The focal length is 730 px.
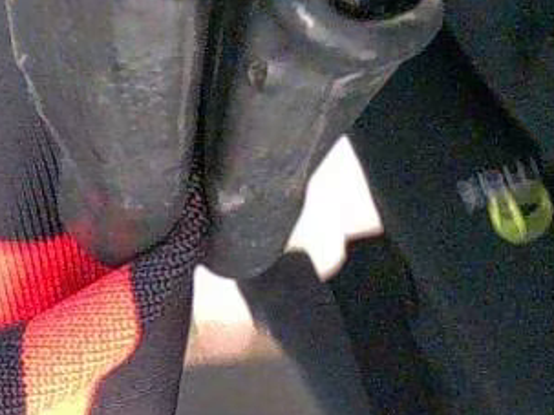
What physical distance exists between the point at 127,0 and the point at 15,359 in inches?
1.77

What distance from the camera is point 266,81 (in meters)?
0.07

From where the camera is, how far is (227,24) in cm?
6.5

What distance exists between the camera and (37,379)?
8.0 centimetres

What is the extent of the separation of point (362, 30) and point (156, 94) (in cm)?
1.7

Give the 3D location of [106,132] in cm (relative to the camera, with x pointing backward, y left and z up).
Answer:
(-6.2, 1.5, 0.6)

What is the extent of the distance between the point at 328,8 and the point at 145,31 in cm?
1.5

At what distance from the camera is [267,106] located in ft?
0.22

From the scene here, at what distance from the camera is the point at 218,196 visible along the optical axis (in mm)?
78

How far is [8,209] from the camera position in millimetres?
86

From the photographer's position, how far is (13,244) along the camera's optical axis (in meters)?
0.09

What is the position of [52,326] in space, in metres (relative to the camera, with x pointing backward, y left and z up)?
(-0.080, 0.026, -0.013)

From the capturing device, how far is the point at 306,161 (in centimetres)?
7.2

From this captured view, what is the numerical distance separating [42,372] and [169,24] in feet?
0.14

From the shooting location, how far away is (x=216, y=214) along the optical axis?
0.08 m

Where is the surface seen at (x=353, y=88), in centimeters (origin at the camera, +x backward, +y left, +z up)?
(-6.6, -0.6, 1.0)
